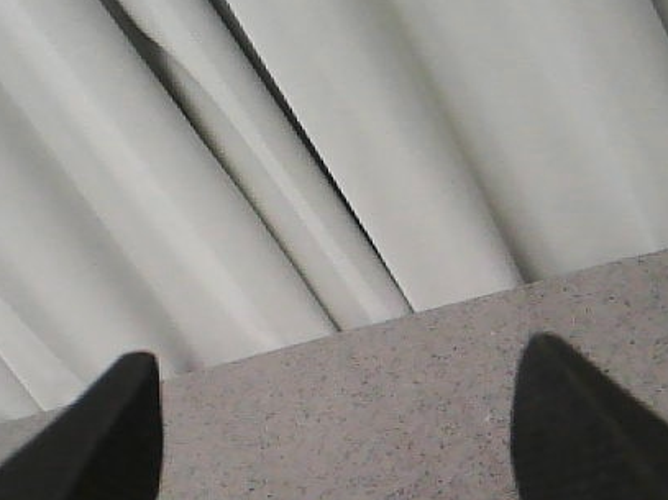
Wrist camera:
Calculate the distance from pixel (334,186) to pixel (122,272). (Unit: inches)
10.0 inches
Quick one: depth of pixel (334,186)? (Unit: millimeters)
638 millimeters
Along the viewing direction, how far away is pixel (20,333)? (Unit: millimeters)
808 millimeters
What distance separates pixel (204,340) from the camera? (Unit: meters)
0.787 meters
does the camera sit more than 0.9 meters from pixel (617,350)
No
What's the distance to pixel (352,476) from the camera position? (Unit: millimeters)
554 millimeters
